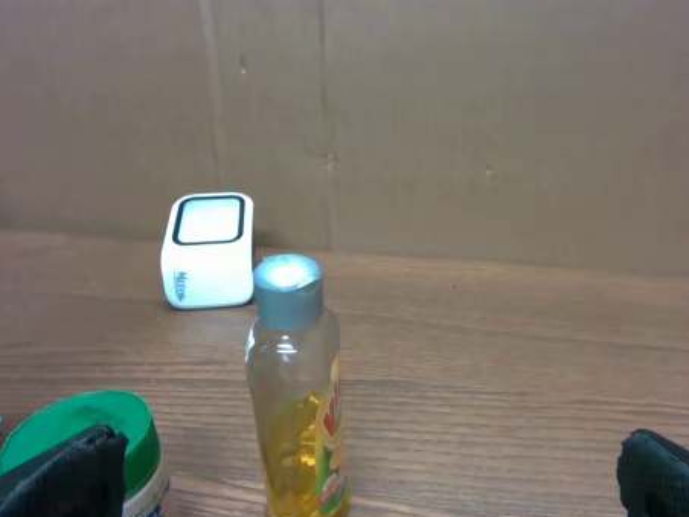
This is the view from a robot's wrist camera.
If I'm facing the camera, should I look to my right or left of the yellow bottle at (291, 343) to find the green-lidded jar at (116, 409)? right
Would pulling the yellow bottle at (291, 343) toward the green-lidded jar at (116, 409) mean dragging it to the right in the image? no
